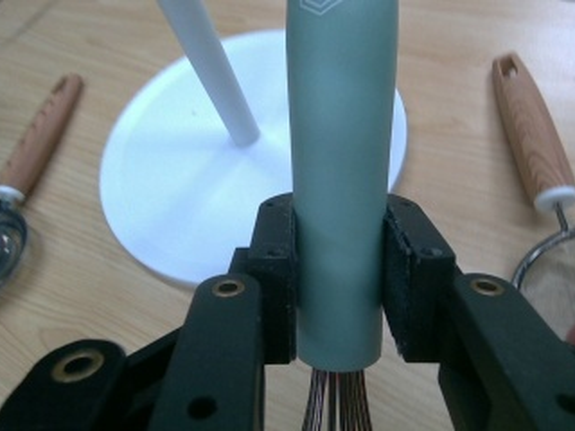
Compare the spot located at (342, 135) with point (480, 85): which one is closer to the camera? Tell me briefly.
Should be the spot located at (342, 135).
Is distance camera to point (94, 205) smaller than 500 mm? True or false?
True
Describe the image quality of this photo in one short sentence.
The photo is somewhat soft and grainy, with a slight haze.
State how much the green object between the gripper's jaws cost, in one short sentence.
The photo doesn't show what the green object cost, so I can't tell.
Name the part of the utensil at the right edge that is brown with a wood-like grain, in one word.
Handle
